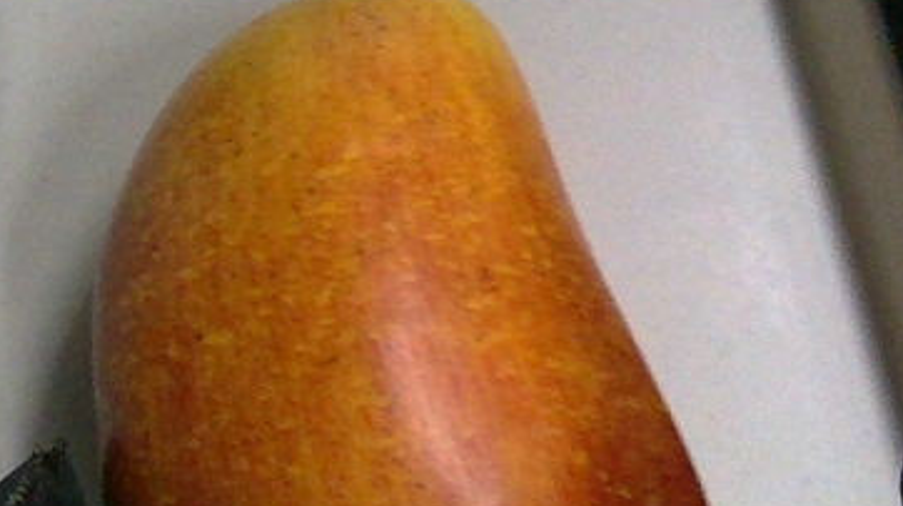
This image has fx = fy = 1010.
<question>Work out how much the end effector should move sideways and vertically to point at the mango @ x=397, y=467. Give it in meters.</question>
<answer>Left: 0.009 m / up: 0.012 m</answer>
